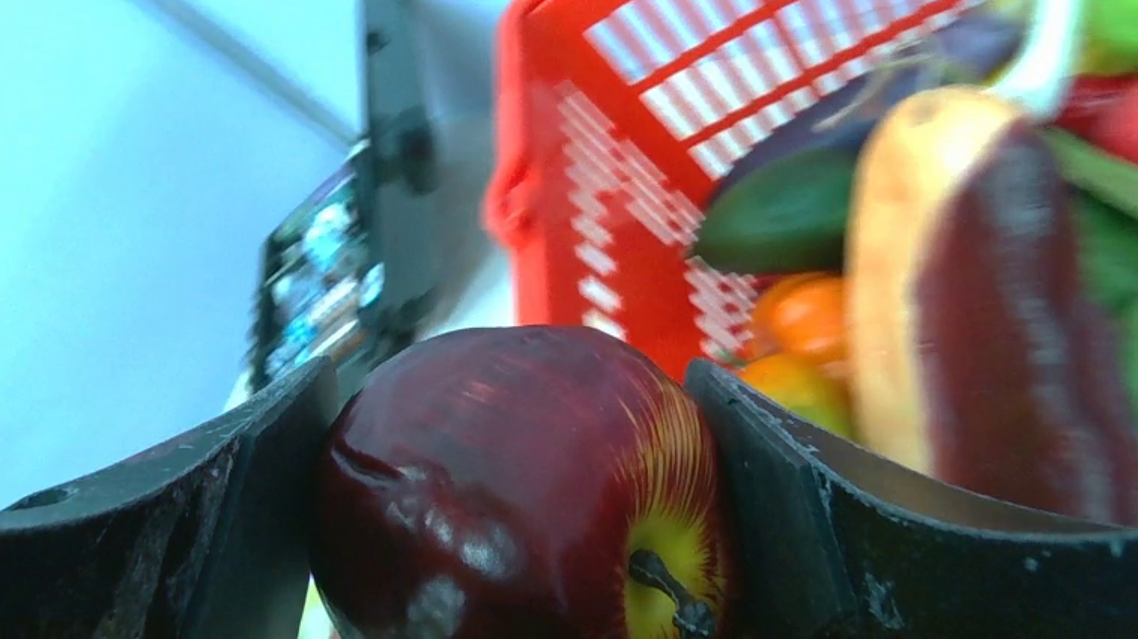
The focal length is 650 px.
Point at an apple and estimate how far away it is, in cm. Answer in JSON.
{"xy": [523, 517], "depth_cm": 9.0}
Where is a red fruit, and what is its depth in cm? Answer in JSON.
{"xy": [1131, 134], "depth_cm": 23.3}
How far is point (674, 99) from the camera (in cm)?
36.4
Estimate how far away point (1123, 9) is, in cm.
24.0
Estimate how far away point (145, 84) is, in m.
0.830
